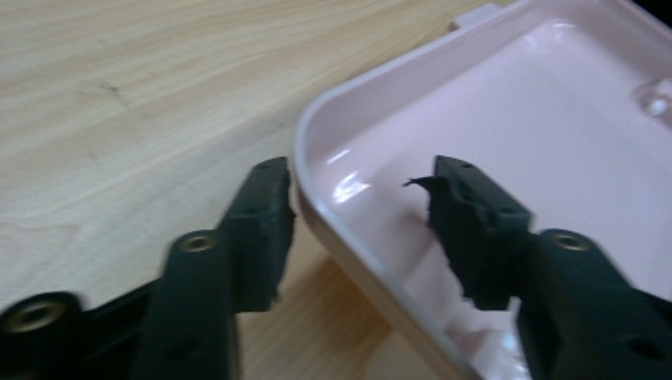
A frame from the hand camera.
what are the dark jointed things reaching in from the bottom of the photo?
the gripper's fingers
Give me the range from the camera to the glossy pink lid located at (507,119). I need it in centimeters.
21.0 cm
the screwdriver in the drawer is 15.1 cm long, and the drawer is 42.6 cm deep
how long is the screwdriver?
the screwdriver is 15.1 cm long.
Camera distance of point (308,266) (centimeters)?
17.3 cm
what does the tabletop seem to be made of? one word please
wood
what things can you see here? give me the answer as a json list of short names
["shallow plastic container", "table", "gripper fingers"]
